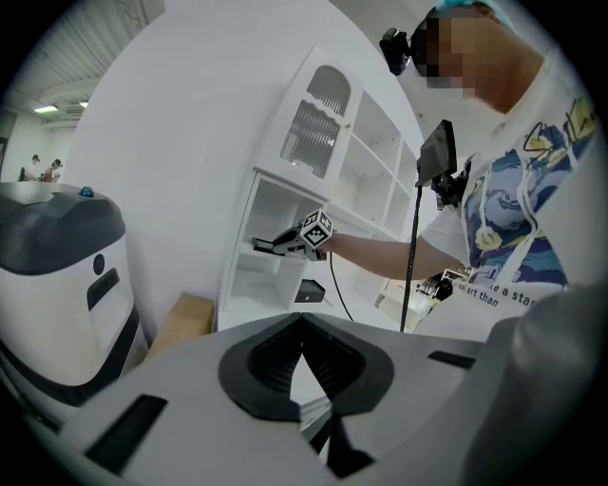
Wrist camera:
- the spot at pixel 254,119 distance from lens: 52.5 centimeters
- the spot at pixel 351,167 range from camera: 74.3 centimeters
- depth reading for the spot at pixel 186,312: 45.4 centimeters
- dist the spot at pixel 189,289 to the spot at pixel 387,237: 120.1 centimeters
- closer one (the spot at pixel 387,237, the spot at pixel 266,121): the spot at pixel 266,121
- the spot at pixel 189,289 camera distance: 59.6 centimeters
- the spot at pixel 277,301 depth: 63.5 centimeters
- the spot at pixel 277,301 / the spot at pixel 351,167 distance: 81.5 centimeters
